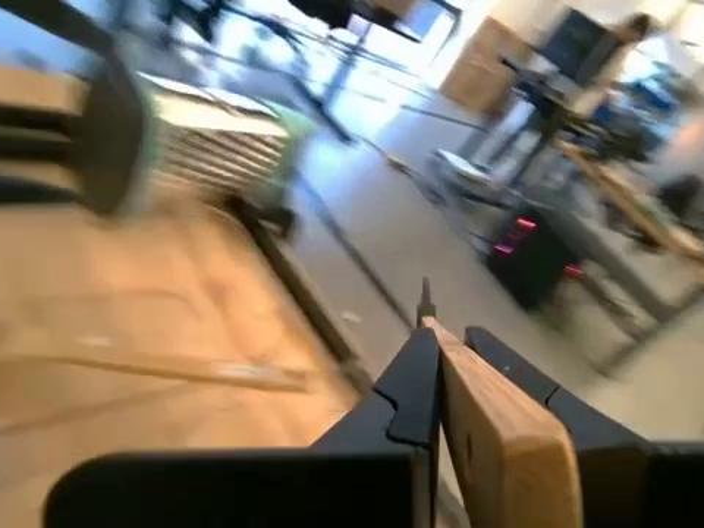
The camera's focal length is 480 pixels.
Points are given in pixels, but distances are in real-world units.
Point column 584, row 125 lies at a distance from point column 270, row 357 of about 320 cm.
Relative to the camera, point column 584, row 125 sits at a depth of 304 cm.
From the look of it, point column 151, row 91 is 46 cm from the camera.
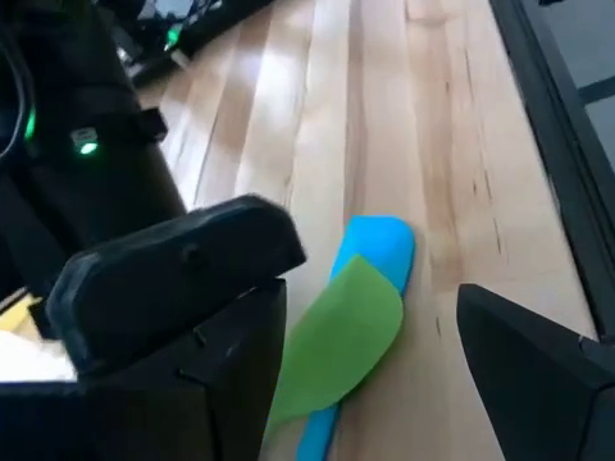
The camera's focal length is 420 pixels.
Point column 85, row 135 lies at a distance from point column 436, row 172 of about 16 cm.
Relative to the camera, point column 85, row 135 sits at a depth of 14 cm.
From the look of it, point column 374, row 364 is 16 cm from the camera.
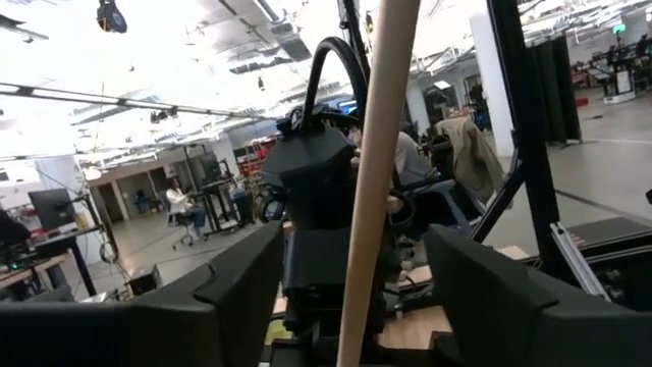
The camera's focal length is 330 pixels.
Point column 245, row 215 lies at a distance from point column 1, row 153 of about 293 cm.
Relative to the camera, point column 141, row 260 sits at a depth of 456 cm.
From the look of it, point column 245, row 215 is 522 cm from the camera.
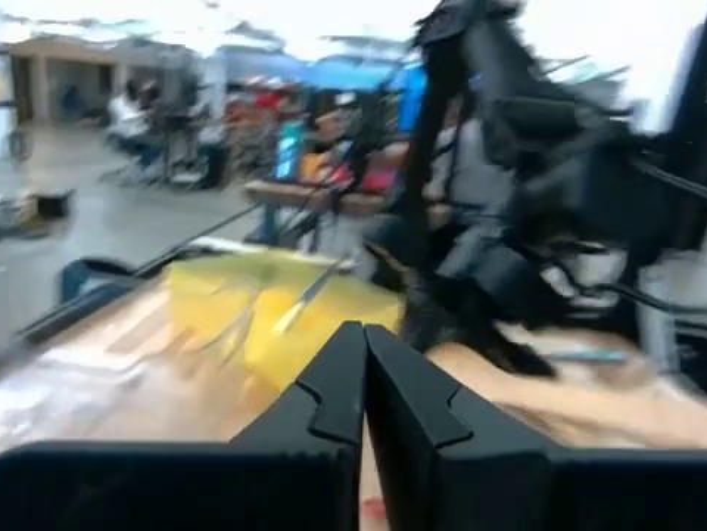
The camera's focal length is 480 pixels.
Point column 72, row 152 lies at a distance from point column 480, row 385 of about 542 cm.
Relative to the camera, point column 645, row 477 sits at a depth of 4 cm.
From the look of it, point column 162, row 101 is 470 cm from the camera.
